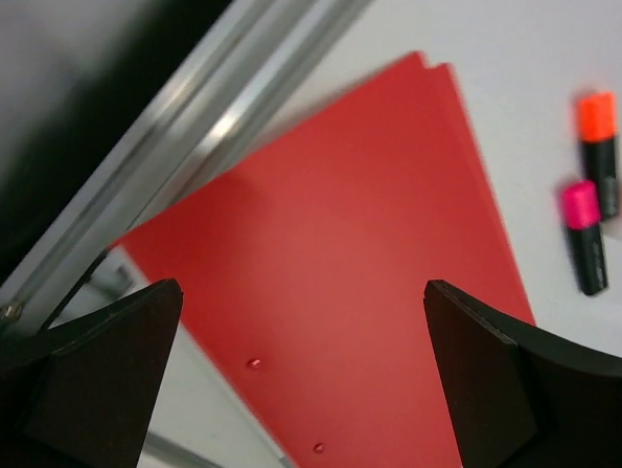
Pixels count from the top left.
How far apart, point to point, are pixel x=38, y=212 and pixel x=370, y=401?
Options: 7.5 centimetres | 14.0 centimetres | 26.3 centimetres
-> 26.3 centimetres
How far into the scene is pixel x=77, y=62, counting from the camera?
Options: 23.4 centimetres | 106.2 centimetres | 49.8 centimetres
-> 23.4 centimetres
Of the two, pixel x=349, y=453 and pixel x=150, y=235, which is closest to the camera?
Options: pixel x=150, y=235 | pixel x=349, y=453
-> pixel x=150, y=235
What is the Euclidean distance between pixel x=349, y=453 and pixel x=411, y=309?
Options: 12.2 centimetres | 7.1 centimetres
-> 12.2 centimetres
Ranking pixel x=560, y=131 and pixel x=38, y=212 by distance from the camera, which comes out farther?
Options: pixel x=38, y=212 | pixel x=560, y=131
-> pixel x=560, y=131
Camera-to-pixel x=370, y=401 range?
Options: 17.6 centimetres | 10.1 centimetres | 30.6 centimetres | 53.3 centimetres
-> 30.6 centimetres
